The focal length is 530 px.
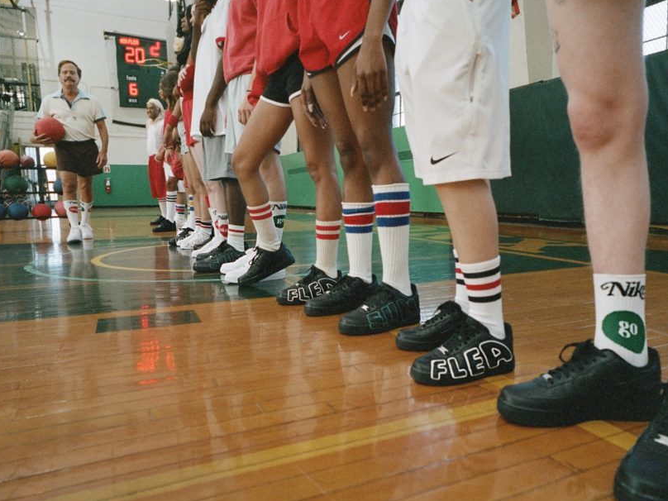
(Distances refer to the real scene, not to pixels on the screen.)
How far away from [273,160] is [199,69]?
916 millimetres

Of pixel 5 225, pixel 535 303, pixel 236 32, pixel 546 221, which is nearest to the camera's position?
pixel 535 303

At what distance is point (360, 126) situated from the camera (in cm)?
164

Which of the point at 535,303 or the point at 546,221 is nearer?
the point at 535,303

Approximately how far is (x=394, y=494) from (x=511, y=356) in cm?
58

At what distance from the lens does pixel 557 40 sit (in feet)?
3.02

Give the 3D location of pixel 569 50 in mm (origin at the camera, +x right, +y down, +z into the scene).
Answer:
(403, -342, 890)

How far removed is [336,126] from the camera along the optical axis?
1.83 m

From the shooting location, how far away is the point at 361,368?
1290 millimetres

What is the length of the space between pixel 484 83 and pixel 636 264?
50 cm

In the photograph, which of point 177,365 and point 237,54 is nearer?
point 177,365

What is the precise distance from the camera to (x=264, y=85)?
225 cm

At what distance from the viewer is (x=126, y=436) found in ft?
3.22

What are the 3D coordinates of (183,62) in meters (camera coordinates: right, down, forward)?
(-1.25, -1.58, 4.52)

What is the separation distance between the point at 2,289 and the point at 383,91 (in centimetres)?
217

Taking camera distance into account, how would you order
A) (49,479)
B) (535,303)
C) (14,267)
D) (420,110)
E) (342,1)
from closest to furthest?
(49,479) < (420,110) < (342,1) < (535,303) < (14,267)

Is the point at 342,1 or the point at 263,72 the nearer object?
the point at 342,1

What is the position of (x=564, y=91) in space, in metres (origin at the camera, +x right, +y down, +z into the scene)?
(2.22, -1.53, 5.00)

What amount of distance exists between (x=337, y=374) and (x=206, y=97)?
2382 millimetres

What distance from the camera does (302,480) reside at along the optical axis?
788mm

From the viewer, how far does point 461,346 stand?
1.18 m

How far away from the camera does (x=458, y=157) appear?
1153 millimetres

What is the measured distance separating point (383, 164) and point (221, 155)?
1.63 meters
